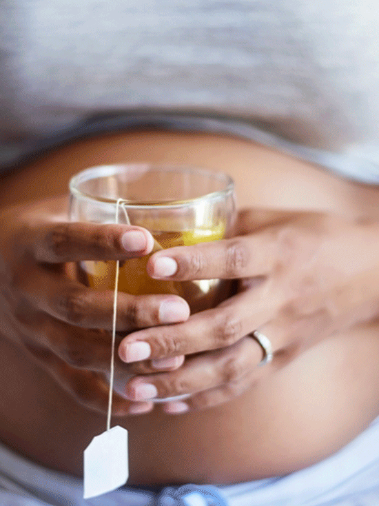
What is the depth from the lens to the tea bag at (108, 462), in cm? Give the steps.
Edges: (107, 430), (107, 492)
Real size across the line of sight: about 3.9 cm
Size in pixels = 492 - 430 = 62 px
Focal length: about 700 px
Depth = focal length * real size / size in pixels = 700 * 3.9 / 62 = 44.0 cm
